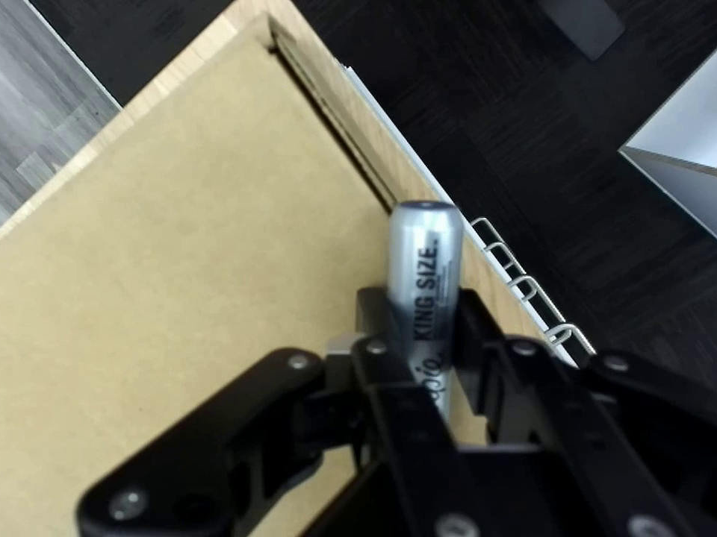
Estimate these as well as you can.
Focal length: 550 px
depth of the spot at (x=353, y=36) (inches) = 40.2
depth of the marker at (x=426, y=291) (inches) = 6.1
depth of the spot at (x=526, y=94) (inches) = 41.4
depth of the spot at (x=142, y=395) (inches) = 7.3
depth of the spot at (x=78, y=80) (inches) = 41.2
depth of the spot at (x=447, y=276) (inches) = 6.0
